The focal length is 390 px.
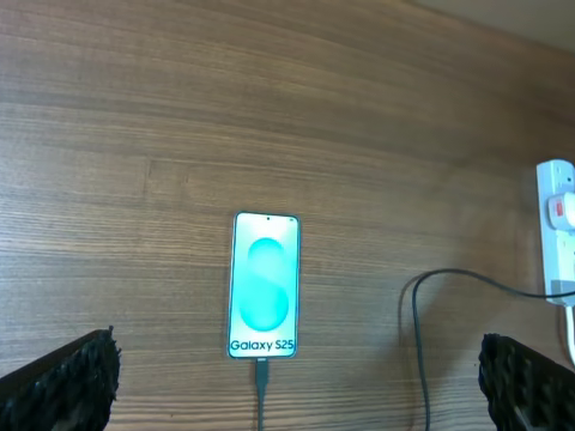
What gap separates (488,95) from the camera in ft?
1.825

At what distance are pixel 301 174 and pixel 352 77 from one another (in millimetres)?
152

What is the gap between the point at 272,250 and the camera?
409 millimetres

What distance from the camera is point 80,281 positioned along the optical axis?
359 millimetres

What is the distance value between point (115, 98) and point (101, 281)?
182mm

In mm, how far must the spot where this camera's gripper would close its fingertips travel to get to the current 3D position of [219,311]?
309

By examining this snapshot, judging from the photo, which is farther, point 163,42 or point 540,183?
point 540,183

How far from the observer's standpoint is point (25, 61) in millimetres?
380

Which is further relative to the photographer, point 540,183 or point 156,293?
point 540,183

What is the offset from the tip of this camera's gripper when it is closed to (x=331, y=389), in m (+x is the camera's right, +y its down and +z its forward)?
(0.043, 0.151, 0.313)

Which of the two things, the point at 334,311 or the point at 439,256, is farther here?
the point at 439,256

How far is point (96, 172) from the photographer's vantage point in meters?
0.380

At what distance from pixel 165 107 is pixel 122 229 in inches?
5.29

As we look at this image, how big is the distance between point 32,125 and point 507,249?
57.1 centimetres

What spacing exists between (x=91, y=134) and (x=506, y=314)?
1.745 ft

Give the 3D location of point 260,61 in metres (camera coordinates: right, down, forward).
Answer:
(-0.031, -0.179, 0.453)

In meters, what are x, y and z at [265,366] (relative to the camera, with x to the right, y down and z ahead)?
(-0.022, 0.152, 0.391)

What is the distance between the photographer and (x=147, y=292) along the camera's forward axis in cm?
37.3

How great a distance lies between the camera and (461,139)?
52.4 cm

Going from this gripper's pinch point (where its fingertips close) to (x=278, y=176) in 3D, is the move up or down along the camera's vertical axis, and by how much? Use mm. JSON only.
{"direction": "up", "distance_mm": 77}

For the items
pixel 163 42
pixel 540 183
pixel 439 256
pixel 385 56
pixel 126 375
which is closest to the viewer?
pixel 126 375

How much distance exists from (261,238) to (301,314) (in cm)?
9.1

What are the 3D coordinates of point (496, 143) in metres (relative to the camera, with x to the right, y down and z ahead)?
(0.302, -0.105, 0.544)

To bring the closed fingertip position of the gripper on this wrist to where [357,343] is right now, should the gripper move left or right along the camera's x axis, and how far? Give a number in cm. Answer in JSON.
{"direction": "right", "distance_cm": 7.4}

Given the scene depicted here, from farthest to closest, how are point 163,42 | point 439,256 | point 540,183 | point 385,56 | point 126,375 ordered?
point 540,183 → point 385,56 → point 439,256 → point 163,42 → point 126,375

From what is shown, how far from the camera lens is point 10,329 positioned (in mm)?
337

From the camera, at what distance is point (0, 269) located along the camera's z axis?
1.124 ft
